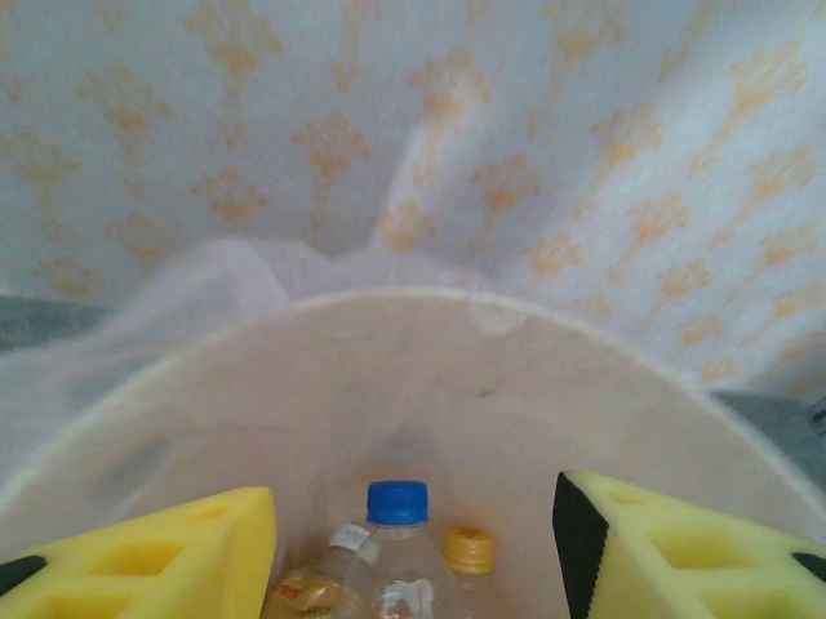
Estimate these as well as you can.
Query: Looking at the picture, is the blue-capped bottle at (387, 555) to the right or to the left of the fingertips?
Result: Left
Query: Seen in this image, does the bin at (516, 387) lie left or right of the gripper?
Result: Right
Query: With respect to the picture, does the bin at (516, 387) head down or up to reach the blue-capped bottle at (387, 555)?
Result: Down
